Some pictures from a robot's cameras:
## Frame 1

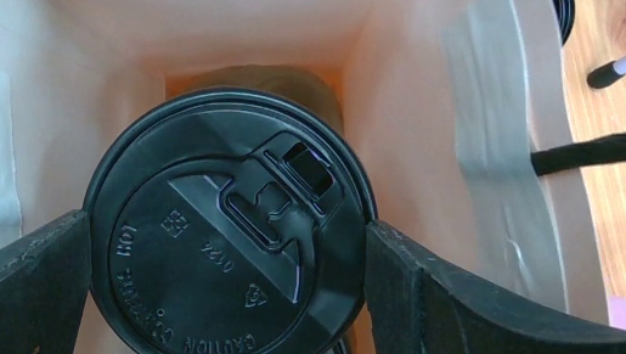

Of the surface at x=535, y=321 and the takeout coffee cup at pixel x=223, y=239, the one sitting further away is the takeout coffee cup at pixel x=223, y=239.
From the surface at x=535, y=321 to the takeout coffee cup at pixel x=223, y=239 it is 8.5cm.
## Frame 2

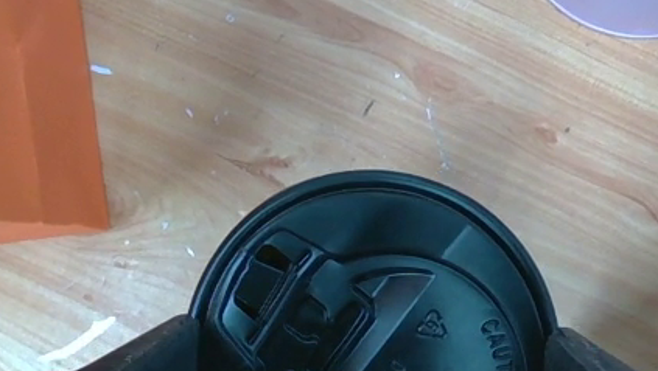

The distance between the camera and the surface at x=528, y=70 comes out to 26.6cm.
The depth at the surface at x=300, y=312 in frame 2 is 13.8cm.
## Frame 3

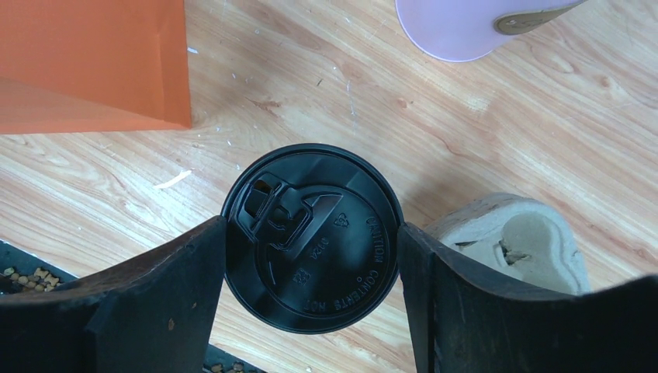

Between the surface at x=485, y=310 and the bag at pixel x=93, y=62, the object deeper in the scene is the bag at pixel x=93, y=62.
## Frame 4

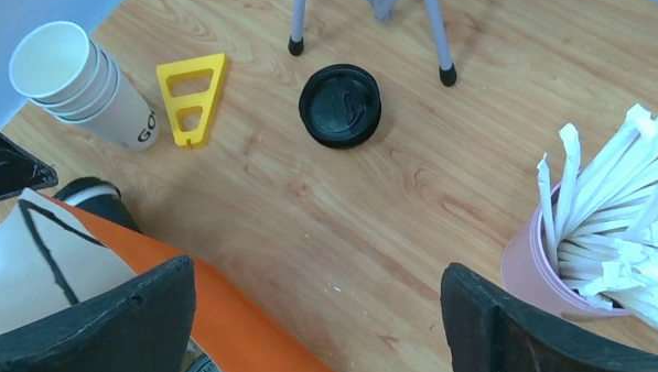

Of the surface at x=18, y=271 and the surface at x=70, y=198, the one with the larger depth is the surface at x=70, y=198.
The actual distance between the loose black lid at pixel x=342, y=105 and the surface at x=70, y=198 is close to 31.5cm.
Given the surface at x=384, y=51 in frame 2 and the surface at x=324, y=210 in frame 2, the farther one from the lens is the surface at x=384, y=51 in frame 2.
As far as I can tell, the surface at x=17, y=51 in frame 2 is 22.2cm from the camera.
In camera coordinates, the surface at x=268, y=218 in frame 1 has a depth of 14.2cm.
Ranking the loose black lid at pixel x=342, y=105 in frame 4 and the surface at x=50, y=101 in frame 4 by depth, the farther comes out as the loose black lid at pixel x=342, y=105 in frame 4.
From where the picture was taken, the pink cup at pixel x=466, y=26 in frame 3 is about 22.0cm away.
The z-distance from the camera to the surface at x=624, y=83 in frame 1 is 54.9cm.
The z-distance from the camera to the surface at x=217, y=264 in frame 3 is 12.9cm.
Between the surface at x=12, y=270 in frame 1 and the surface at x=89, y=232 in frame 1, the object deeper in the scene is the surface at x=89, y=232 in frame 1.
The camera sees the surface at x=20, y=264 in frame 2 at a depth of 27.2cm.
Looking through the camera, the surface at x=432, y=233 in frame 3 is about 22.6cm away.
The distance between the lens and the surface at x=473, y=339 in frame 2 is 13.5cm.
